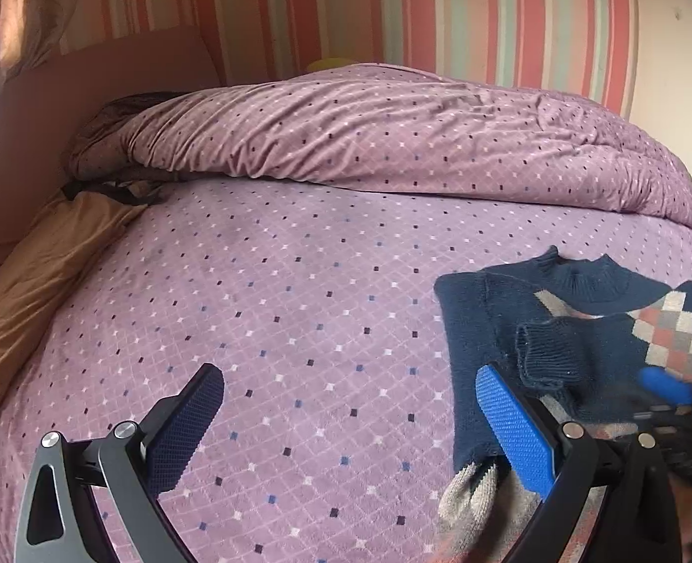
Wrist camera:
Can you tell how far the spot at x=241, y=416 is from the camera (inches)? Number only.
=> 10.8
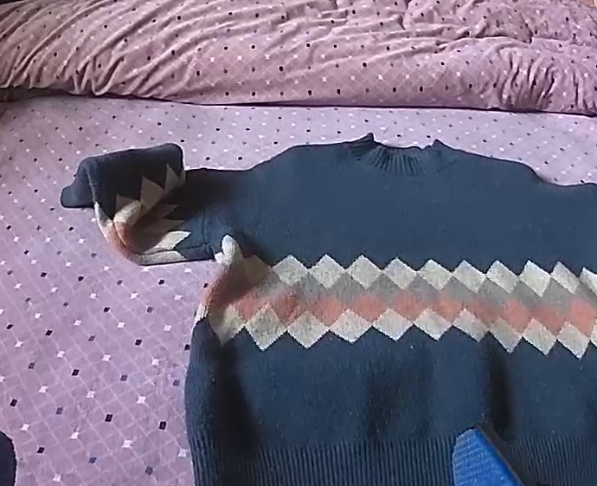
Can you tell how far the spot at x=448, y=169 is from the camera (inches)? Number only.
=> 32.5
